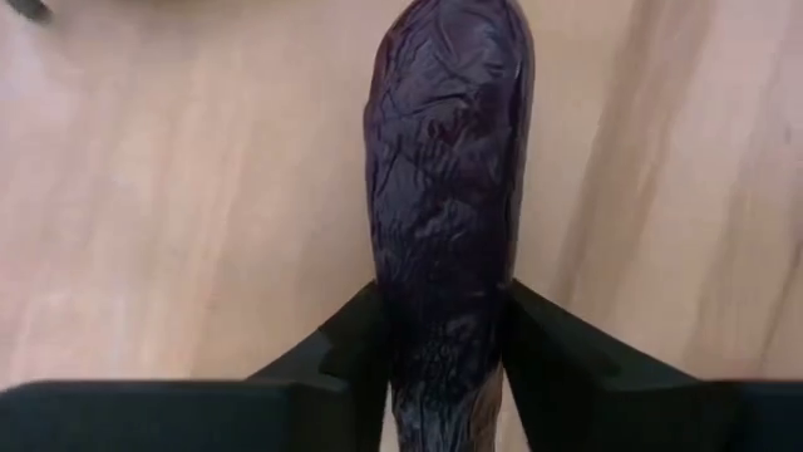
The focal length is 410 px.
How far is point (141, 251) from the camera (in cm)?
11.0
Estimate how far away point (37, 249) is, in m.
0.109
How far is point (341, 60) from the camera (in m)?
0.112
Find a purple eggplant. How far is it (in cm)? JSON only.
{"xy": [447, 188], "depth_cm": 7.8}
